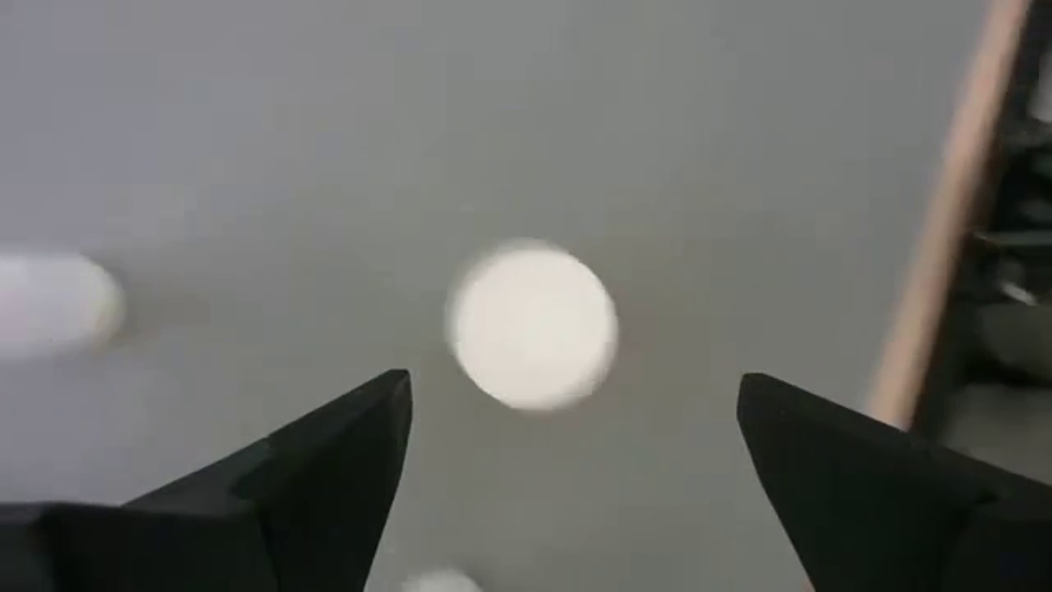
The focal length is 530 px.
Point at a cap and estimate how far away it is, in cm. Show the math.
Location: (533, 323)
Opposite edges: (475, 383), (589, 270)
Apparent span = √((589 − 475)² + (383 − 270)²) = 161 px
Real span ≈ 4.5 cm
Distance from the camera = focal length × real span ÷ apparent span = 530 × 4.5 ÷ 161 = 14.8 cm
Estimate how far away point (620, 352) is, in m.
0.22
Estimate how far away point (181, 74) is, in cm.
19.6
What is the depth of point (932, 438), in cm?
23.6
